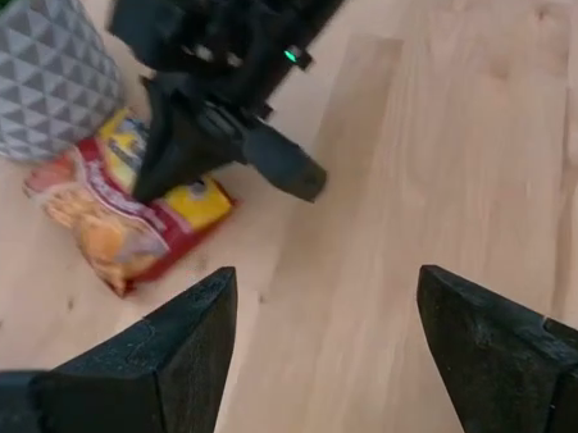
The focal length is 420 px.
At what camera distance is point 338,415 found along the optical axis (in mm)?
256

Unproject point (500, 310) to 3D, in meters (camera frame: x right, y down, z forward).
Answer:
(0.040, 0.018, 0.078)

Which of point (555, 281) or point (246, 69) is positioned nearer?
point (246, 69)

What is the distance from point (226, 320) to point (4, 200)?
0.325 meters

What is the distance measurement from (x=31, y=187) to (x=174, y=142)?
0.138m

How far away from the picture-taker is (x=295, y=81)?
14.27 inches

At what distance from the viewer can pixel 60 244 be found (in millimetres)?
316

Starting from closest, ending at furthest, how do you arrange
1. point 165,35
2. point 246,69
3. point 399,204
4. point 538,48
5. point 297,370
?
point 165,35 < point 246,69 < point 297,370 < point 399,204 < point 538,48

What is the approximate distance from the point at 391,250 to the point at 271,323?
9.9 centimetres

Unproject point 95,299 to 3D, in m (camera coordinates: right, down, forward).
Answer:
(-0.138, 0.059, 0.297)

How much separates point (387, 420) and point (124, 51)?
1.247 feet

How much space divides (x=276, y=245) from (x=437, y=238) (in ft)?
0.382

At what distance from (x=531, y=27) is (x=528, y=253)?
21.8cm

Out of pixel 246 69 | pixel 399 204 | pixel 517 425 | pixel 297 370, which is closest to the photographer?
pixel 517 425

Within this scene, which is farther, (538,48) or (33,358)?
(538,48)

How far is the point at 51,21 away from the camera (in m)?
0.263

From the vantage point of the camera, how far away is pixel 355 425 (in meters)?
0.253

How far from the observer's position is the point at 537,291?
277mm

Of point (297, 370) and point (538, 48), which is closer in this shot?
point (297, 370)

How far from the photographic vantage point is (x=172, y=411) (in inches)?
2.55

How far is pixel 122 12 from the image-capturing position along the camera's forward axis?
0.701ft

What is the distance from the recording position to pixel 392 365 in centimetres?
26.5

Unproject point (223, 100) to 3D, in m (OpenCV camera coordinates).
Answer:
(-0.038, -0.068, 0.245)
